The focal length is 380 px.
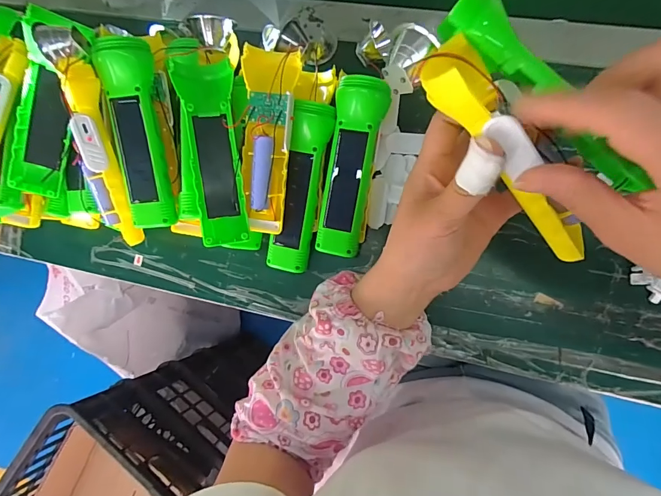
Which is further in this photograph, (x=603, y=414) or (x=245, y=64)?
(x=603, y=414)

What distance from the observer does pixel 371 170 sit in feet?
1.187

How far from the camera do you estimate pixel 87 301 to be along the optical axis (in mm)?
652

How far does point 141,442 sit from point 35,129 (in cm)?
45.0

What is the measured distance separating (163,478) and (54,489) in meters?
0.240

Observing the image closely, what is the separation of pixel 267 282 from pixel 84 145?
20.5 cm

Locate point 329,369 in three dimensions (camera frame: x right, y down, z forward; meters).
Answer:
(-0.001, 0.098, 0.307)

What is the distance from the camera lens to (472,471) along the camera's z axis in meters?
0.246

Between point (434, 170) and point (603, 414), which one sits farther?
point (603, 414)

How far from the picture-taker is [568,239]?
9.82 inches

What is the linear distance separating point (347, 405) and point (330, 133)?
242mm

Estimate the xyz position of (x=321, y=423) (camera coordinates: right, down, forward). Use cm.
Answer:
(-0.8, 14.8, 32.0)

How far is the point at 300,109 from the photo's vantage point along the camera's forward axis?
34.5 centimetres

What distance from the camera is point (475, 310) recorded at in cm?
37.4

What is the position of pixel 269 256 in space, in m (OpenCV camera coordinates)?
(-0.061, 0.009, 0.381)

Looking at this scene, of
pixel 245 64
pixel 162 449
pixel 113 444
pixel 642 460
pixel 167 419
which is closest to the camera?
pixel 245 64

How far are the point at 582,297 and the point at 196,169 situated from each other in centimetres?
37.9

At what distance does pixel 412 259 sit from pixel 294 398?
0.504 feet

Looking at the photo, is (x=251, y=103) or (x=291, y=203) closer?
(x=251, y=103)

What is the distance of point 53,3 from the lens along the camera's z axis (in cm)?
44.1

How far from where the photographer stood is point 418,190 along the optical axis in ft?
0.840

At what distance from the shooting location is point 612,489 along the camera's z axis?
0.225 meters

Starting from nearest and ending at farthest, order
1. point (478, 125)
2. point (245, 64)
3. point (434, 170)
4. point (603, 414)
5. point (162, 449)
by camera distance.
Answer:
point (478, 125) → point (434, 170) → point (245, 64) → point (603, 414) → point (162, 449)
